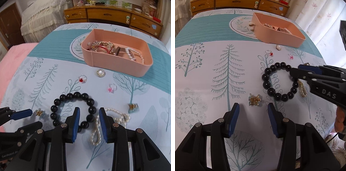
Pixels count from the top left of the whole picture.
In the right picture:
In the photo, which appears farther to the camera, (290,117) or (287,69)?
(287,69)

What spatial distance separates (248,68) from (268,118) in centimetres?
10.3

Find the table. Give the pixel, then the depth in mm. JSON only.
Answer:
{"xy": [203, 78], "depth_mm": 126}

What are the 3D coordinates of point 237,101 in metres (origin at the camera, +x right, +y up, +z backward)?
(-0.039, -0.027, -0.132)

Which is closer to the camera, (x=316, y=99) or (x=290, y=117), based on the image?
(x=290, y=117)

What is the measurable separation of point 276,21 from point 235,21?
16.0 centimetres

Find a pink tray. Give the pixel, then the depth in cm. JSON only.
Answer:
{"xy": [276, 37], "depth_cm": 19.2}

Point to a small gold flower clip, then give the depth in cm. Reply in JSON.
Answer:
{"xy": [255, 101], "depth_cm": 13.4}

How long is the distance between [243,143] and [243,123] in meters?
0.037

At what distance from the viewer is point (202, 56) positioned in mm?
140

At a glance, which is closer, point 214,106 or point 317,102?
point 214,106

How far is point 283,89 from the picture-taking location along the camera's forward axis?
16.5cm

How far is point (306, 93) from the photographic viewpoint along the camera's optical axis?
0.179 metres

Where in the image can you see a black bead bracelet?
[268, 73]

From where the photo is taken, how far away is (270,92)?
14.4 centimetres

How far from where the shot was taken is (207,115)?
0.108 m

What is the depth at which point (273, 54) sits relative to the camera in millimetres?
196

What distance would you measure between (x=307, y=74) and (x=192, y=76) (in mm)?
225

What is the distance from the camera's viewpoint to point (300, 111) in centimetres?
15.9

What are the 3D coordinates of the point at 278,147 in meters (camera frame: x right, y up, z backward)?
(0.037, -0.118, -0.119)

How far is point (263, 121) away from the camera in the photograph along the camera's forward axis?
132 millimetres
